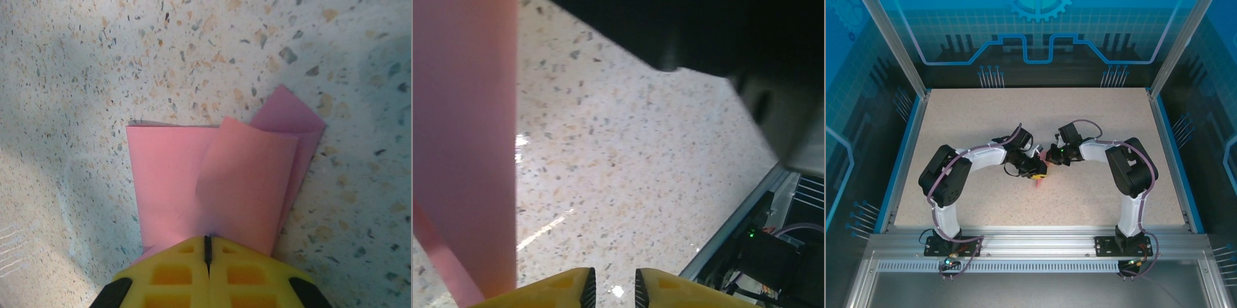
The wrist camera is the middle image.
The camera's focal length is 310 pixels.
1. alignment move for the paper seen at <446, 139>? Reply in plain English.
Getting the TCP in line with the paper seen at <446, 139> takes 51 mm left and 39 mm up.
2. In this picture, how far from the camera is the paper seen at <446, 139>? Reply in plain English.
The paper seen at <446, 139> has a depth from the camera of 93 mm.
